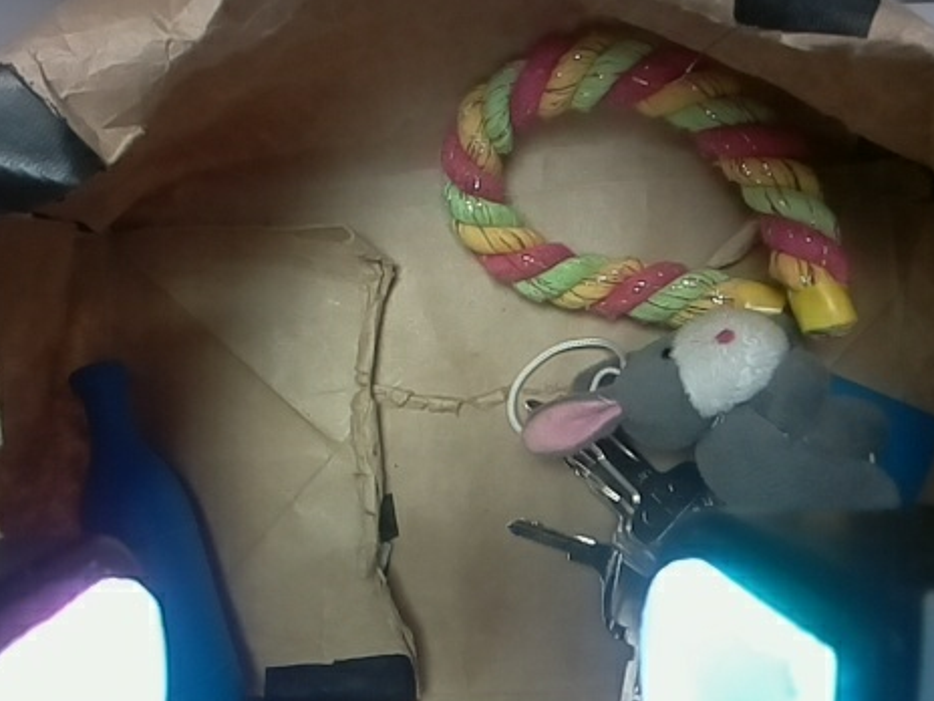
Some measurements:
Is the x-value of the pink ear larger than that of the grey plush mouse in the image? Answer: No
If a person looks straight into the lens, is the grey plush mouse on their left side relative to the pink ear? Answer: Yes
